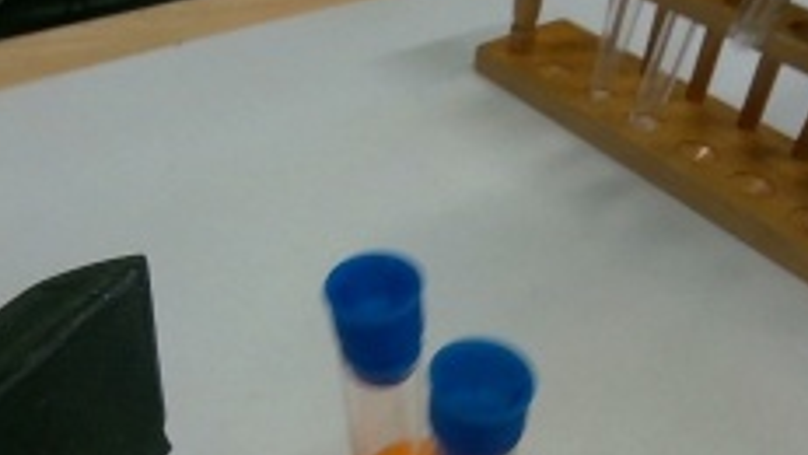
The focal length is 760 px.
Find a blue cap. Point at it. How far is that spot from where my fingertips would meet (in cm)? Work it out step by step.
Where the fingertips would meet: pixel (512, 311), depth ≈ 11.4 cm
Blue cap: pixel (372, 285), depth ≈ 12.6 cm
Forward = object depth - fingertip depth = 12.6 - 11.4 = 1.2 cm
Right of the fingertips ≈ -2.2 cm
Down from the fingertips ≈ -0.3 cm
Distance = √(forward² + right² + down²) = √(1.2² + (-2.2)² + (-0.3)²) = 2.5 cm
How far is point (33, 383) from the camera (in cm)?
6.6
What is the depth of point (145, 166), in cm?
33.7
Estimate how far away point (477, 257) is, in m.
0.306
